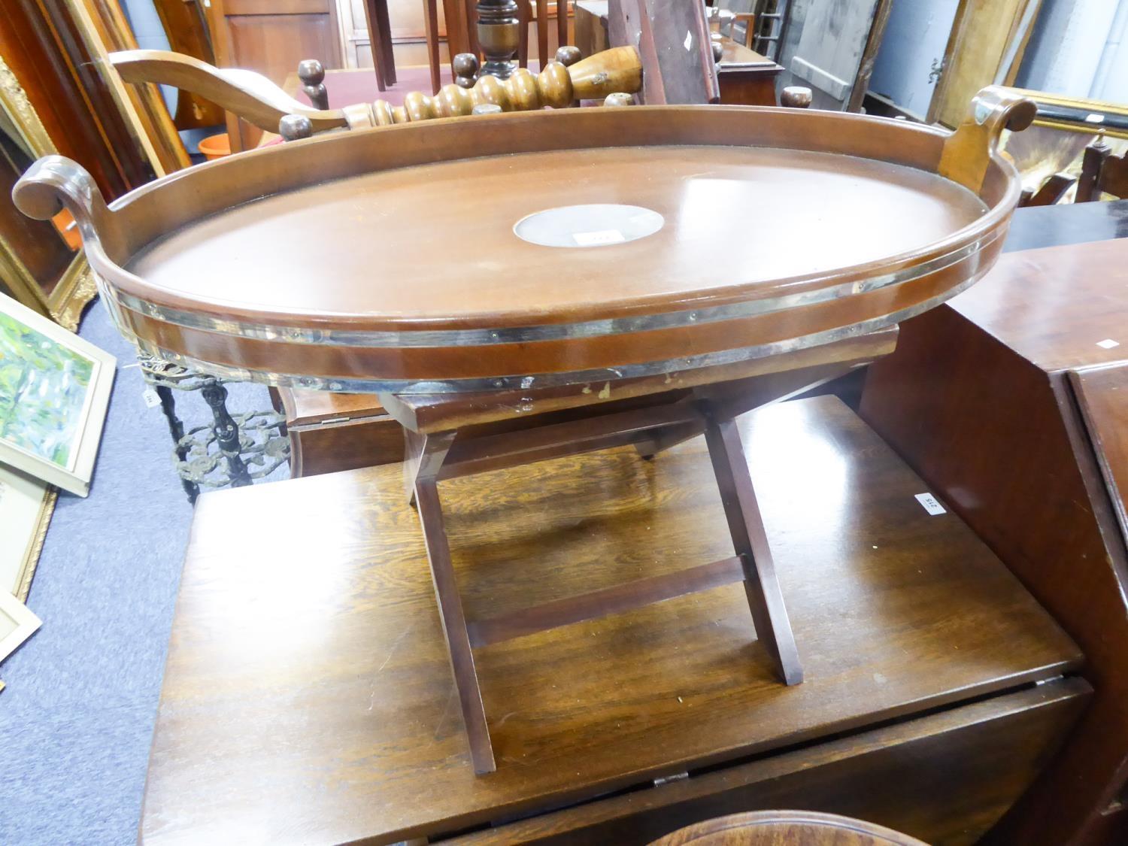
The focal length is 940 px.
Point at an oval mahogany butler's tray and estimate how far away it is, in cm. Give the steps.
Position in the image: (544, 246)
Edges: (94, 270), (1010, 214)
Size in the image = sqrt((1010 - 94)^2 + (270 - 214)^2) = 918 px
Actual size ≈ 63.4 cm
Depth = focal length * actual size / size in the image = 940 * 63.4 / 918 = 64.9 cm
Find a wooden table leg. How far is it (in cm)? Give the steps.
Position in the image: (453, 606)
Edges: (426, 444), (483, 771)
Size in the image = sqrt((483 - 426)^2 + (771 - 444)^2) = 332 px
Actual size ≈ 28.1 cm
Depth = focal length * actual size / size in the image = 940 * 28.1 / 332 = 79.6 cm
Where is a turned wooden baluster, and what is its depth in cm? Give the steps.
Position in the image: (523, 88)
Edges: (370, 115), (641, 68)
Size in the image = sqrt((641 - 370)^2 + (115 - 68)^2) = 275 px
Actual size ≈ 29.4 cm
Depth = focal length * actual size / size in the image = 940 * 29.4 / 275 = 100.5 cm
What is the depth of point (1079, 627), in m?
0.881
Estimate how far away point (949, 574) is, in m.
0.950
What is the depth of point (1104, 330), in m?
0.926
